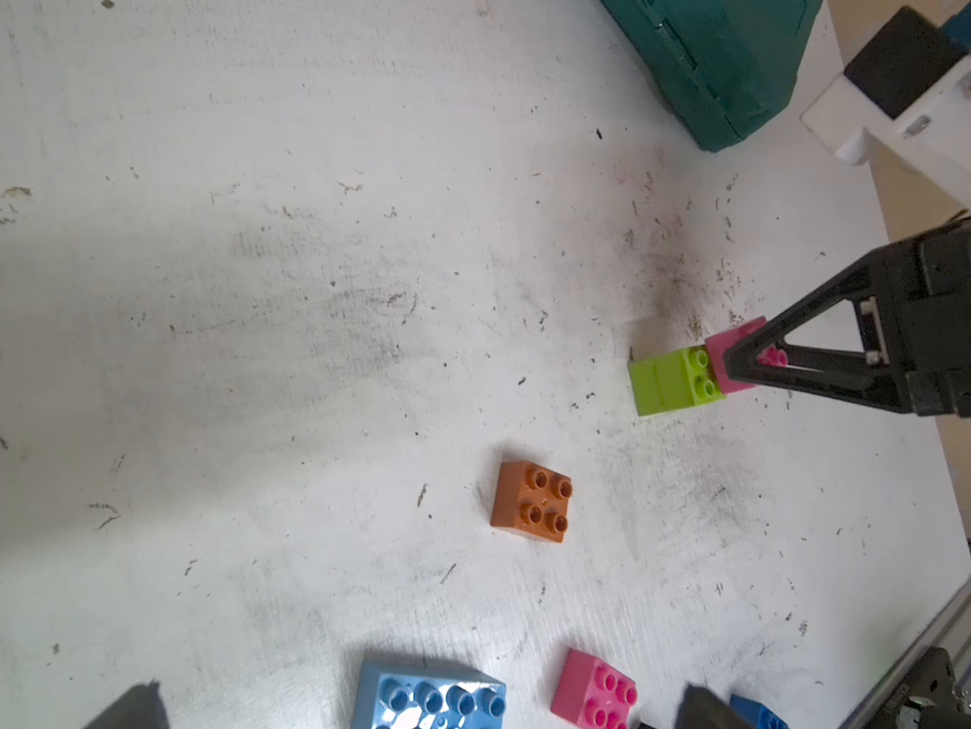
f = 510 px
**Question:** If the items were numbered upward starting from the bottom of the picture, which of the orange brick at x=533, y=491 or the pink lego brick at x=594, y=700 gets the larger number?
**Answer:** the orange brick

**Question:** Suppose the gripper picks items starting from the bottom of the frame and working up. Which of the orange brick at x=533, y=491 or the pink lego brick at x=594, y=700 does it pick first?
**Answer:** the pink lego brick

